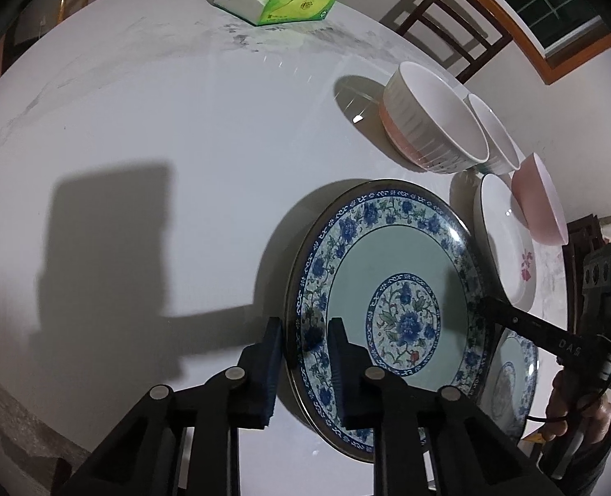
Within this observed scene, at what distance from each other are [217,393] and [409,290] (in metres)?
0.144

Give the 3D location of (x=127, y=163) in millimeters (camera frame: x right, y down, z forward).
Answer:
(-111, -54, 123)

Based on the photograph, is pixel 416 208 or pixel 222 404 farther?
pixel 416 208

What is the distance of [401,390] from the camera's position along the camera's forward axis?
0.223 ft

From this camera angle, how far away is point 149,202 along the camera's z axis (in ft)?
0.405

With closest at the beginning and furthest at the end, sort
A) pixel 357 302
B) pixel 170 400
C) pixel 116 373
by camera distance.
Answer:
pixel 170 400 < pixel 116 373 < pixel 357 302

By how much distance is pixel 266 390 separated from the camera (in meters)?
0.072

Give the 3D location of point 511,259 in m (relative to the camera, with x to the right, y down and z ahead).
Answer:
(0.273, 0.011, 0.254)

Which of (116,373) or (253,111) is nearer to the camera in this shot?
(116,373)

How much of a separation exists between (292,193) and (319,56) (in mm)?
189

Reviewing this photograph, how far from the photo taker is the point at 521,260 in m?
0.256

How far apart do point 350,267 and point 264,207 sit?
6.3 cm

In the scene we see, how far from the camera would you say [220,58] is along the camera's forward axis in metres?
0.172

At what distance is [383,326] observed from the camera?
0.497ft

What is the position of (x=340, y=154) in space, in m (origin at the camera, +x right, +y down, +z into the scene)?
(0.027, -0.072, 0.184)

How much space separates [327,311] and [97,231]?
0.462 ft

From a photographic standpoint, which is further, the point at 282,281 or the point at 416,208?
the point at 416,208

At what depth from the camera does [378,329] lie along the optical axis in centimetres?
15.0

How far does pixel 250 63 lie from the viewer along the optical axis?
18.2 cm

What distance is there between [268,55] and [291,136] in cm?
11.3

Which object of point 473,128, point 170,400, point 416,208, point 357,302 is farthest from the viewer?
point 473,128

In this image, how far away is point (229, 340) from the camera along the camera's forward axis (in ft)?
0.398

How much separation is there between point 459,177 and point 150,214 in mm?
306
